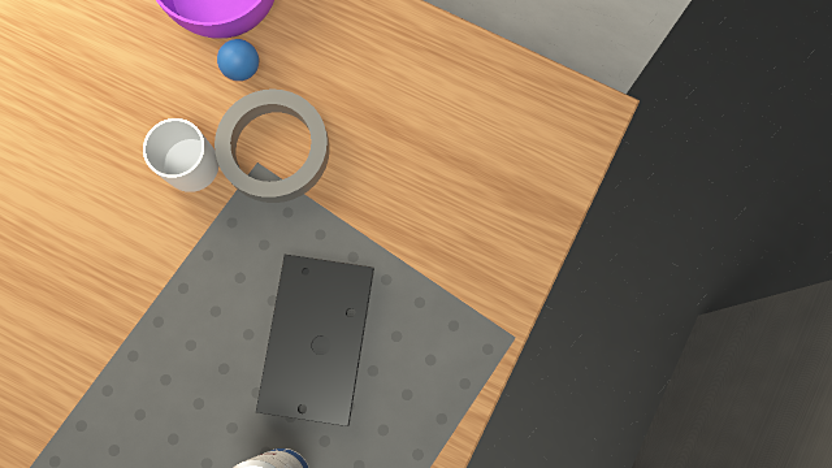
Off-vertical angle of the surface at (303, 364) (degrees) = 90
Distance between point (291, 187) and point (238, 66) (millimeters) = 126
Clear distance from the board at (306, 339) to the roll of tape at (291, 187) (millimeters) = 52
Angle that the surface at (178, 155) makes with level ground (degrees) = 0
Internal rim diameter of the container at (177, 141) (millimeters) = 50
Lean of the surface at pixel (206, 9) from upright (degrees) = 90
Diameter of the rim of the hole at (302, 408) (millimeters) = 9
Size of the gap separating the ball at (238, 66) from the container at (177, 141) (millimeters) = 62
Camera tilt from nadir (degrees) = 11
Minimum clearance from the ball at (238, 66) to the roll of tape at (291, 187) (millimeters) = 18
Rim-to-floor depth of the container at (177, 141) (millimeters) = 53
